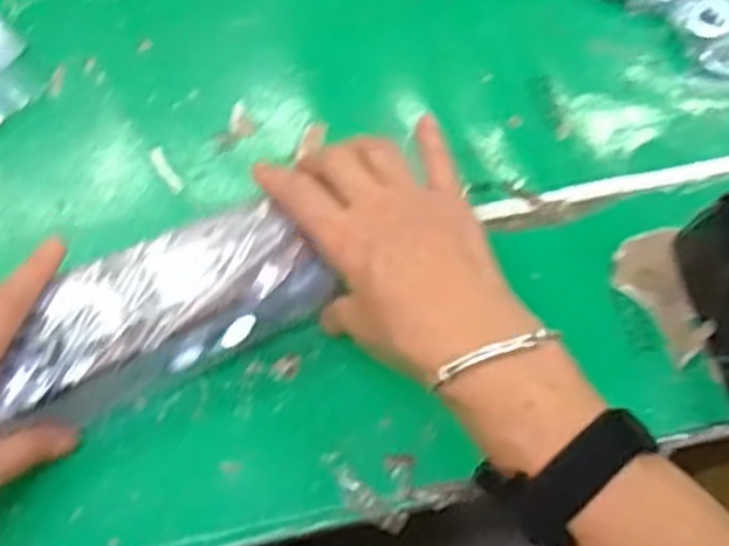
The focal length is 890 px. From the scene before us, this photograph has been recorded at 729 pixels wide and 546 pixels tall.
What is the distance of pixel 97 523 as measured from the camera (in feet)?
1.524

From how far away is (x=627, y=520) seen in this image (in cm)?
34.1

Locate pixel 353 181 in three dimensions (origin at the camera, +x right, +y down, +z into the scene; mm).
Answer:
(-5, -46, 446)

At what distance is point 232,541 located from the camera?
1.511 feet

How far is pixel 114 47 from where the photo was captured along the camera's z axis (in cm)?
57.5

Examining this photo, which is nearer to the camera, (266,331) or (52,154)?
(266,331)

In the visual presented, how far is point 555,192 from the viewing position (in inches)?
21.03

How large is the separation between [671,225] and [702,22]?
143 mm

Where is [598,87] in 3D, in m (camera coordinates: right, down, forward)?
(0.150, -0.119, 0.560)

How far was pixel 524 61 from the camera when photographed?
57.4cm

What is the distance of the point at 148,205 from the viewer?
21.11 inches

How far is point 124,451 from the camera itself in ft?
1.576

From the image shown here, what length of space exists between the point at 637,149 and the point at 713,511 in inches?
10.38

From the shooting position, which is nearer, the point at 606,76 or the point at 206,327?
the point at 206,327

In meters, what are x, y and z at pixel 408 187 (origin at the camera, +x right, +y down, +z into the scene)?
(0.022, -0.043, 0.442)

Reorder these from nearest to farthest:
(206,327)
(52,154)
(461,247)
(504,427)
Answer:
(504,427) < (461,247) < (206,327) < (52,154)

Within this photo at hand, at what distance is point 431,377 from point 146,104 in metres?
0.280

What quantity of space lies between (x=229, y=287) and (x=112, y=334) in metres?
0.063

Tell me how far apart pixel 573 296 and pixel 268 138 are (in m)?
0.210

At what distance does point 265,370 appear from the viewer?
49.5 cm

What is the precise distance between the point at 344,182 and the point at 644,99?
0.732 ft

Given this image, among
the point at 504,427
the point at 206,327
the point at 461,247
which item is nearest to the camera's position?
the point at 504,427
